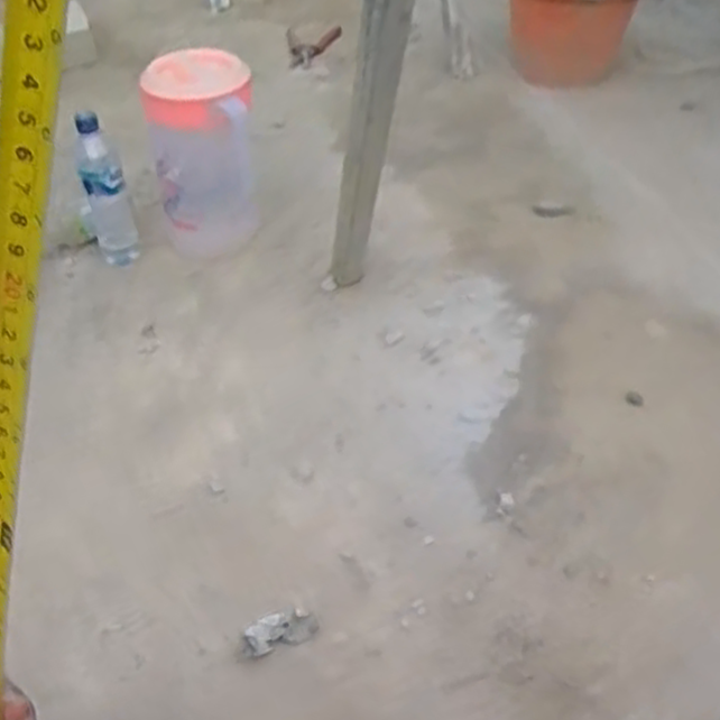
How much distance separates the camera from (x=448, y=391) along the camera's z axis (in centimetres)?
113.8

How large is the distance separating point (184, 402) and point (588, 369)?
21.46 inches

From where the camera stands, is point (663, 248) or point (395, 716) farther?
point (663, 248)

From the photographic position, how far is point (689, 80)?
74.53 inches

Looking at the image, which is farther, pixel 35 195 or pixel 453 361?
pixel 453 361

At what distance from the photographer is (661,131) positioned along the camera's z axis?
1.71 m

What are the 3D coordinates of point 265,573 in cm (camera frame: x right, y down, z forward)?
(-10.3, 23.4, 89.0)

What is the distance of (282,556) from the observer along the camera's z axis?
908mm

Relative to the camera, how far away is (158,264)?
1.43 m

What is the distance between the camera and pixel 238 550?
922 mm

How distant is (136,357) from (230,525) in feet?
1.21

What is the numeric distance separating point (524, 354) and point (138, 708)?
70.5cm

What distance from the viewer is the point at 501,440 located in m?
1.06

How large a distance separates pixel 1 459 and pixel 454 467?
767 mm

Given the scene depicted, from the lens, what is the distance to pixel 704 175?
156.4 cm

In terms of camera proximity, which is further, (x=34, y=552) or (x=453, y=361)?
(x=453, y=361)

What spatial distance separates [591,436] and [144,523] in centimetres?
55.4

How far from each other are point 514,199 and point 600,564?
0.79 meters

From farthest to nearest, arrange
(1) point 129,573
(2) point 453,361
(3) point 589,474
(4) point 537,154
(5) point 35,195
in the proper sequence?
(4) point 537,154, (2) point 453,361, (3) point 589,474, (1) point 129,573, (5) point 35,195

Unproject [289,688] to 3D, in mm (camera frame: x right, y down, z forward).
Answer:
(-68, 322, 784)

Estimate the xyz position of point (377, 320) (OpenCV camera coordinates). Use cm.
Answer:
(2.2, -4.9, 126.7)

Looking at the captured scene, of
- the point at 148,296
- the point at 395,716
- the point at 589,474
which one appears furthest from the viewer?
the point at 148,296

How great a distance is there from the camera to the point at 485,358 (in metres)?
1.20
